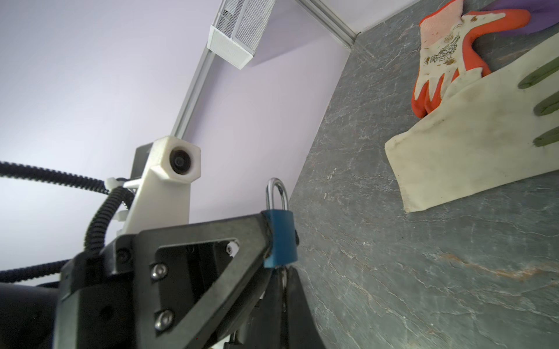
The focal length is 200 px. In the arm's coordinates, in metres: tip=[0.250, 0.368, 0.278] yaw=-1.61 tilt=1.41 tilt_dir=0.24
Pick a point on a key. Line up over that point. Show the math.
Key: at (283, 273)
Spot straight below the gripper: (280, 279)
Offset right in the image ≈ 0.008 m
Offset up in the image ≈ 0.000 m
Image right, in the arm's axes = (cos(yaw), sin(yaw)) = (cos(-1.61), sin(-1.61)) = (-0.039, -0.999)
Image up, in the arm's axes = (-sin(yaw), cos(yaw)) = (0.999, -0.039)
Move = offset right × image right + offset up × image up = 0.008 × (-0.039, -0.999) + 0.000 × (0.999, -0.039) = (0.000, -0.008) m
Goal = tip + move = (0.250, 0.368) + (0.000, -0.008) = (0.250, 0.360) m
Length of the move = √(0.000² + (-0.008)²) = 0.008 m
Lined up already (within 0.02 m)? 0.008 < 0.02, so yes
